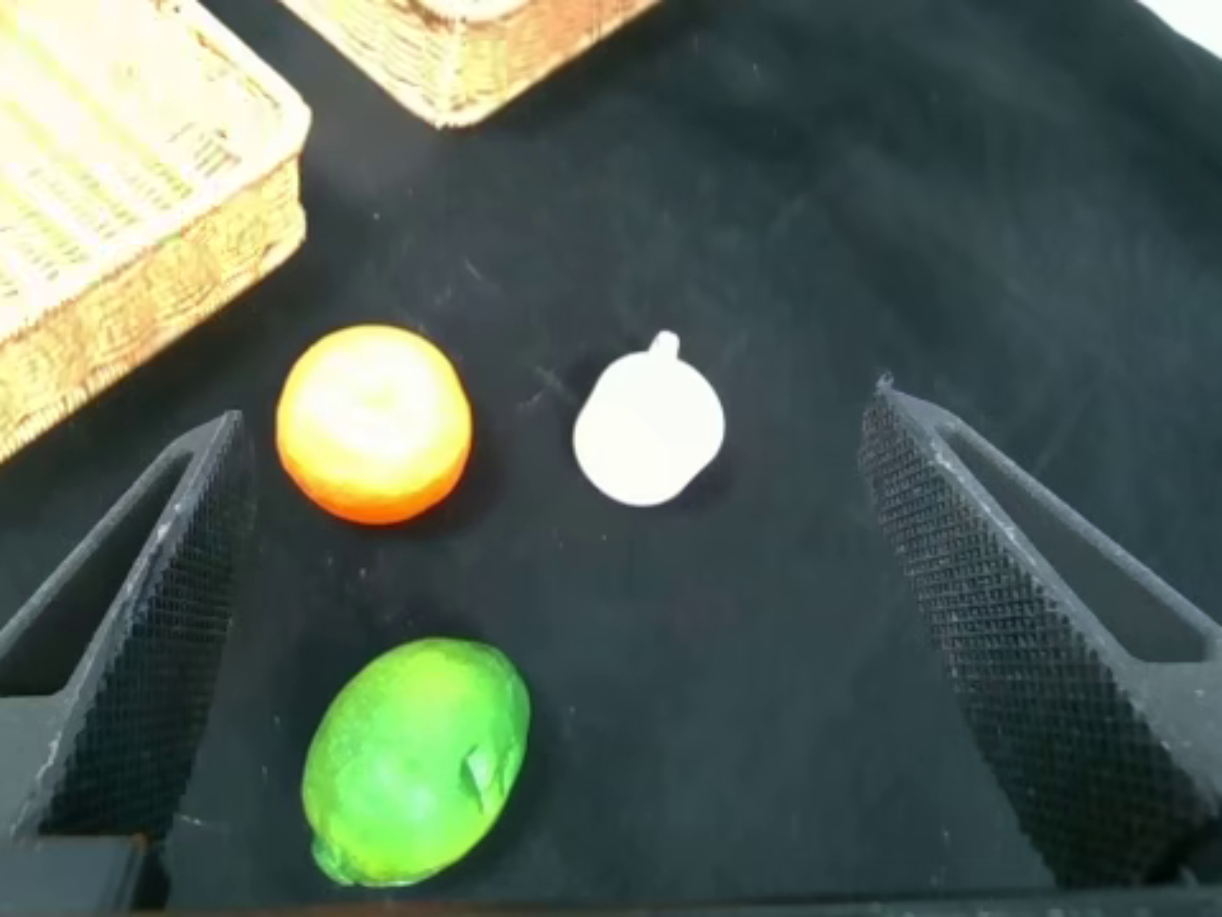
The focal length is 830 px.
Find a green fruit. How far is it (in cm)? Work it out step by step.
Position in the image: (413, 765)
Opposite edges: (306, 762), (520, 762)
Size in pixels = 520 - 306 = 214 px
Actual size ≈ 6.6 cm
Depth = focal length × actual size / size in pixels = 830 × 6.6 / 214 = 25.6 cm
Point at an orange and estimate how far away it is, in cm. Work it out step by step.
Position in the image: (372, 419)
Opposite edges: (375, 327), (375, 523)
Size in pixels = 523 - 327 = 196 px
Actual size ≈ 7.3 cm
Depth = focal length × actual size / size in pixels = 830 × 7.3 / 196 = 30.9 cm
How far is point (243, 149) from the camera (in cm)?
37.0
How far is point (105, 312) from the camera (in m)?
0.303
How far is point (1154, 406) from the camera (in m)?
0.437
